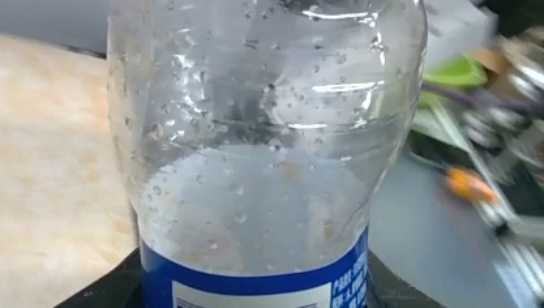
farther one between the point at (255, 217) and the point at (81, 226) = the point at (81, 226)
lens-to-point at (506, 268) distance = 30.1 inches
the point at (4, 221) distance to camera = 18.1 inches
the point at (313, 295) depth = 3.4 inches
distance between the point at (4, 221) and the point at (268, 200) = 17.4 inches
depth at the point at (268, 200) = 3.2 inches
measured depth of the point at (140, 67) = 3.3 inches
